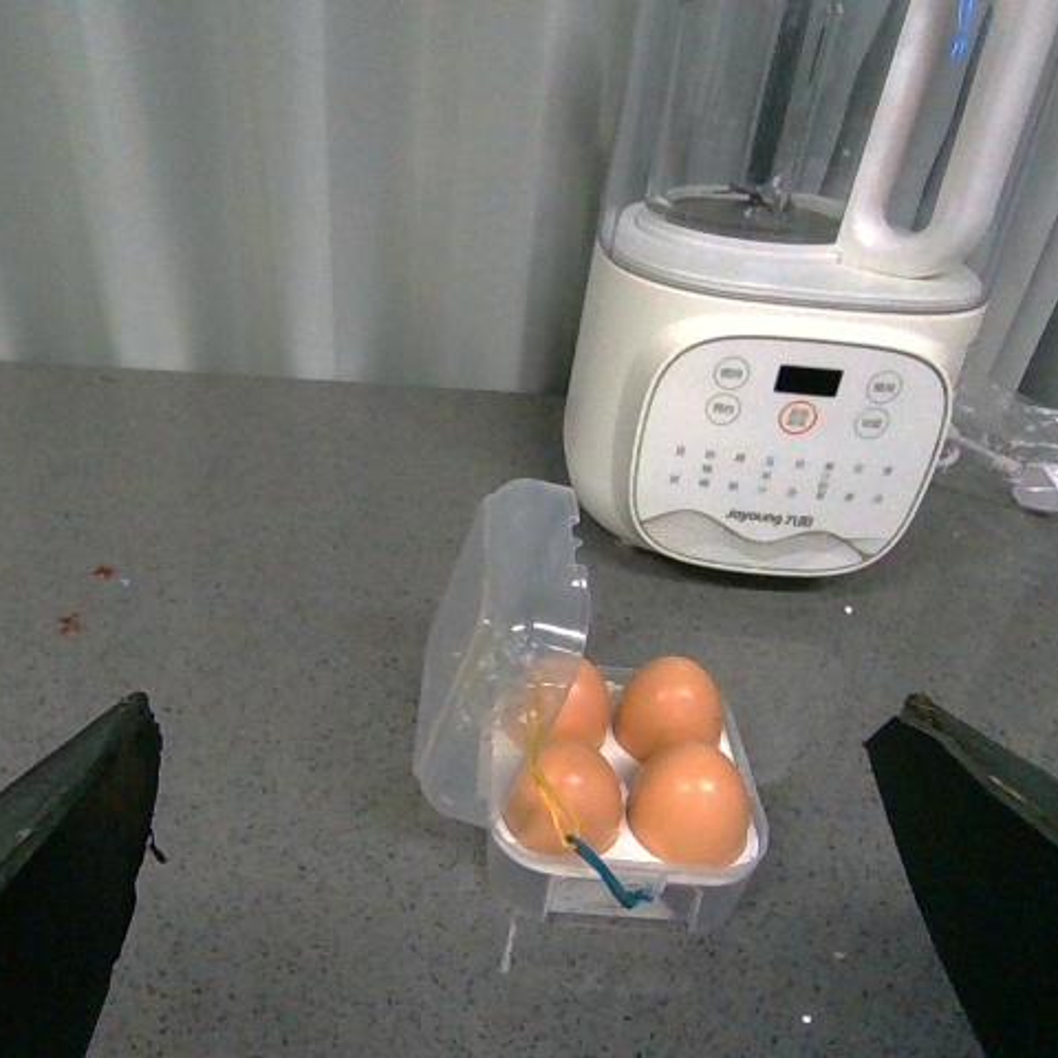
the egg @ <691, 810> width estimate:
0.04 meters
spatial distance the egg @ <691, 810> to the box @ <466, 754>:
0.08 meters
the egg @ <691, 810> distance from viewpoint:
0.30 meters
